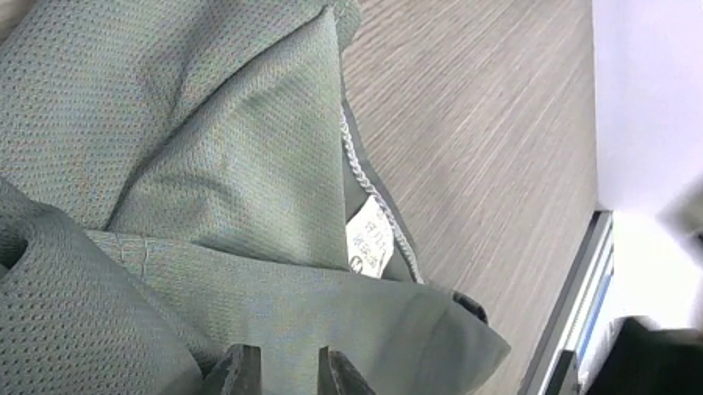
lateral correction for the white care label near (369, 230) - right
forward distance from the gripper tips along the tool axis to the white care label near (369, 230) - 3 in
